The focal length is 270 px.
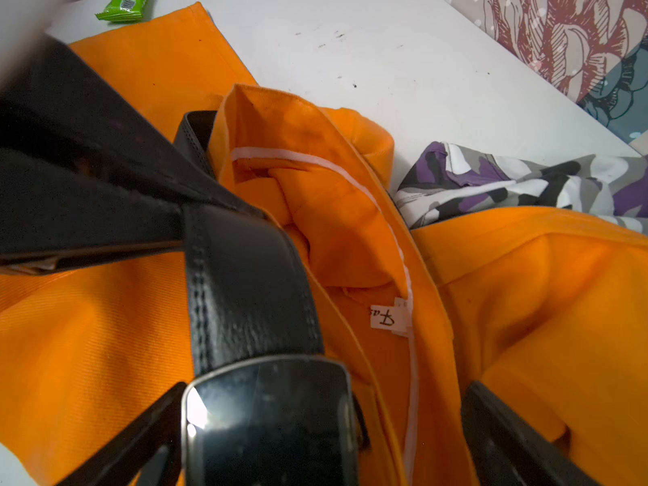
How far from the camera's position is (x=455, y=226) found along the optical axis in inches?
7.97

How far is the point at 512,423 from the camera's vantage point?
73 millimetres

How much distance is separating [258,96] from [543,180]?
0.225 m

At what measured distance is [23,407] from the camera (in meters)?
0.150

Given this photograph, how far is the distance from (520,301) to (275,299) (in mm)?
179

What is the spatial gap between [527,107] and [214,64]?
42.5cm

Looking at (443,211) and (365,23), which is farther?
(365,23)

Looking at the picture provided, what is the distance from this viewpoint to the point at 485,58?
0.405 metres

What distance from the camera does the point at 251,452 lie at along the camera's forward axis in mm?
62

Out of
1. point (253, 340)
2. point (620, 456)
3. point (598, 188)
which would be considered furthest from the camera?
point (598, 188)

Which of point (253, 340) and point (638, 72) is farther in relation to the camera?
point (638, 72)

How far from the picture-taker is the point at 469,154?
1.004ft

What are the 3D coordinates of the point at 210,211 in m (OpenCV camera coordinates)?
(-0.037, -0.010, 0.088)

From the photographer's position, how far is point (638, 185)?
268mm

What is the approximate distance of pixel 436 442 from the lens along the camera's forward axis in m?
0.169

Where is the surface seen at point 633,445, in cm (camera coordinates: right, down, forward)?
(16.4, 10.0, 14.3)

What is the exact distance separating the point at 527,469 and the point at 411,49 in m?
0.469

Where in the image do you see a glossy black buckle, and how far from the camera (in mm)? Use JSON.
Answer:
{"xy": [269, 425], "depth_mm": 63}

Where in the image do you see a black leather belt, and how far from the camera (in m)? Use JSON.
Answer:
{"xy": [251, 291], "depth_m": 0.077}
